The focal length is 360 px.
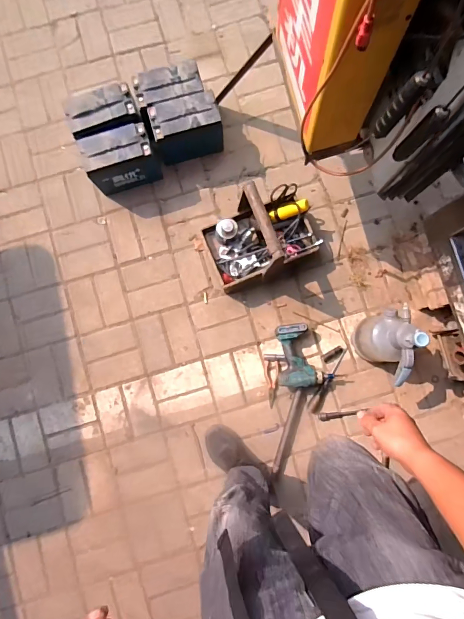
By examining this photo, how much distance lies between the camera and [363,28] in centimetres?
51.3

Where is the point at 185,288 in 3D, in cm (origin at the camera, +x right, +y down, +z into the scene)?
(-16.3, -7.2, 124.1)

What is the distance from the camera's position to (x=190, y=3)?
1340 mm

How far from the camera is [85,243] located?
1.249 meters

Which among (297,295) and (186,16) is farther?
(186,16)

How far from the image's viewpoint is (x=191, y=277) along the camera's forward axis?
4.072 ft

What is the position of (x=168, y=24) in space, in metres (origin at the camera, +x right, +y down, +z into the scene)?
(-0.239, -1.064, 1.331)

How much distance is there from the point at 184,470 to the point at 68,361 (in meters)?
0.544

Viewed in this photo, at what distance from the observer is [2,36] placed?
133.4 cm

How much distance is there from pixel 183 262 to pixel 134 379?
0.434 metres

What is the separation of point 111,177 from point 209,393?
79.1 cm

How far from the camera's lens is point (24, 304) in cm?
122.9

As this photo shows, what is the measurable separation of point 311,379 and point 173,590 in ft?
2.648

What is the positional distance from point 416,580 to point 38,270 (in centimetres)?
129.1

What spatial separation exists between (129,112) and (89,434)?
1060 millimetres

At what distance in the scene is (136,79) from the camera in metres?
1.139

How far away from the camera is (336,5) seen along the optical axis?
540 mm

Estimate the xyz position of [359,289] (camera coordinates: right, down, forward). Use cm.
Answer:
(43.3, -6.7, 121.7)

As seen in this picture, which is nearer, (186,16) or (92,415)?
(92,415)

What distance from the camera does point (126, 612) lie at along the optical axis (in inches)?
43.86
